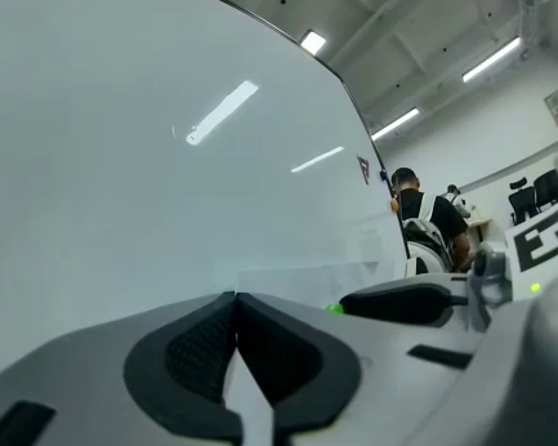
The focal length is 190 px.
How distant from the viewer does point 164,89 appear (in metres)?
0.108

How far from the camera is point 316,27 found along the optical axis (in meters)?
1.944

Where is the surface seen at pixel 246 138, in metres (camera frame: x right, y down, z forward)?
(-0.026, -0.073, 0.156)

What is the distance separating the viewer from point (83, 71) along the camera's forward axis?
0.064 m

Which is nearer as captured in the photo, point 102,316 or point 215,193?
point 102,316

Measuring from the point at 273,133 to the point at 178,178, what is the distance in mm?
116

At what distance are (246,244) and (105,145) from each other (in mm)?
109

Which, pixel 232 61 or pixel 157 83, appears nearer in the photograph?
pixel 157 83

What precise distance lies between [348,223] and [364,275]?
0.223 feet

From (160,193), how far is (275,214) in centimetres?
8.9

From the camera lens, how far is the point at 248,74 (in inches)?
7.29

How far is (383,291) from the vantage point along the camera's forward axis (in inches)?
6.77

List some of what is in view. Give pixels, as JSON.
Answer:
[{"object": "backpack", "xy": [423, 222]}]

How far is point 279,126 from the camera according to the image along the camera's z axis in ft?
0.637

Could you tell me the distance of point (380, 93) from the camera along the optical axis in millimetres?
3371

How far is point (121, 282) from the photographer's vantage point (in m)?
0.074

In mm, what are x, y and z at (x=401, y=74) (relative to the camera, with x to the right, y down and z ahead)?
(2480, -2671, 2890)

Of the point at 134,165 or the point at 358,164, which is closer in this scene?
the point at 134,165
